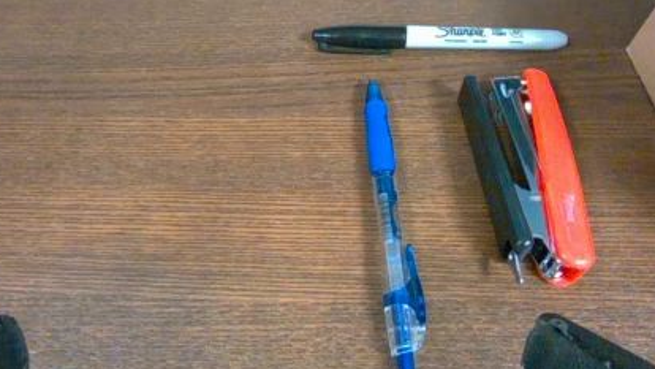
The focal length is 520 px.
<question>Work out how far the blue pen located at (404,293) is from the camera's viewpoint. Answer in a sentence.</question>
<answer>The camera sees the blue pen at a depth of 20 centimeters.</answer>
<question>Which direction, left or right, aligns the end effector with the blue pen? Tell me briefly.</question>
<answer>The blue pen is positioned to the gripper's right.</answer>
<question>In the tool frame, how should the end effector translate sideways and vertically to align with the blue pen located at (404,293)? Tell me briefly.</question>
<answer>Move the gripper 5 centimeters right and 6 centimeters down.</answer>
